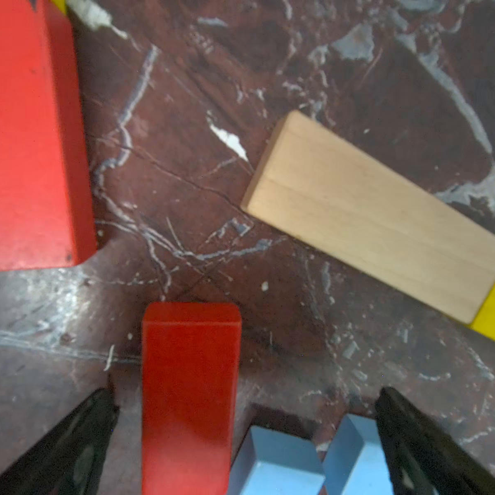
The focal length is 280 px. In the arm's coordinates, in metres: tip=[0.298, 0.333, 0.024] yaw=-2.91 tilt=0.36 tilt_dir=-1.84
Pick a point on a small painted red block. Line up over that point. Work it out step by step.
Small painted red block: pixel (190, 332)
Spot straight below the gripper: (239, 380)
Offset right in the picture ≈ -0.018 m
Offset up in the picture ≈ 0.027 m
Picture right, in the arm's axes = (cos(yaw), sin(yaw)) = (cos(-2.91), sin(-2.91)) = (-0.973, -0.230)
Picture up, in the arm's axes = (-sin(yaw), cos(yaw)) = (0.230, -0.973)
Move = offset right · picture right + offset up · picture up = -0.018 · (-0.973, -0.230) + 0.027 · (0.230, -0.973) = (0.024, -0.022) m
New position = tip + move = (0.298, 0.333) + (0.024, -0.022) = (0.322, 0.311) m
Distance to move = √(0.024² + (-0.022)²) = 0.033 m
Lined up before the move (within 0.02 m)? 0.033 ≥ 0.02, so no
